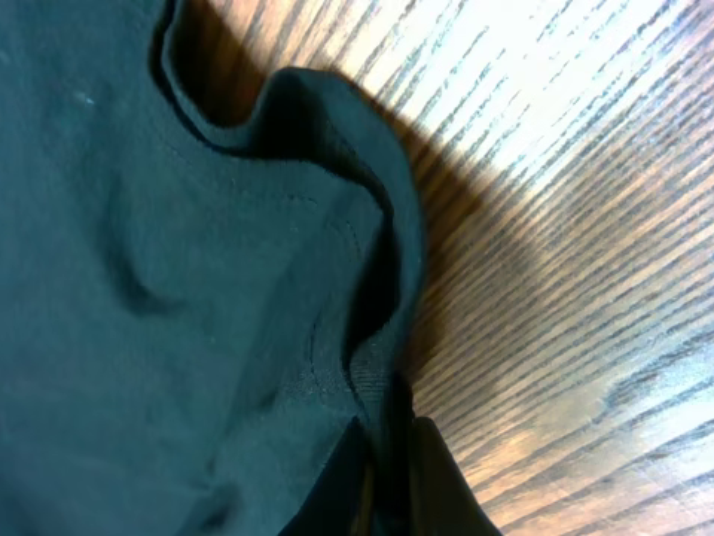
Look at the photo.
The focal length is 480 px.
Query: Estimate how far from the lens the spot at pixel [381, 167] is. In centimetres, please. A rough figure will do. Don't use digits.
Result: Twelve centimetres.
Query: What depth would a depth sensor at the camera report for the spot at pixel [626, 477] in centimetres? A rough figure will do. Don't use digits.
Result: Thirteen centimetres.
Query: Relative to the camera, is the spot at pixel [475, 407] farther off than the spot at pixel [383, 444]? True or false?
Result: True.
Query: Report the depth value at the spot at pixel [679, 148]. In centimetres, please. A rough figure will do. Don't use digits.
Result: Nine centimetres.
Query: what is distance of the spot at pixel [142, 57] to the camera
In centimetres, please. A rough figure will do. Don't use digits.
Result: Fourteen centimetres.
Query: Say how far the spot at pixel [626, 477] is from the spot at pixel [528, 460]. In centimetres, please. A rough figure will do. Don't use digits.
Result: Three centimetres.
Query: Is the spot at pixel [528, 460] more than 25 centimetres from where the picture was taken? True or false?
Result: False.
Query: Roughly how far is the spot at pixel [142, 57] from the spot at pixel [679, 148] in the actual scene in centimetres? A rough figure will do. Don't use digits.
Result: Fourteen centimetres.
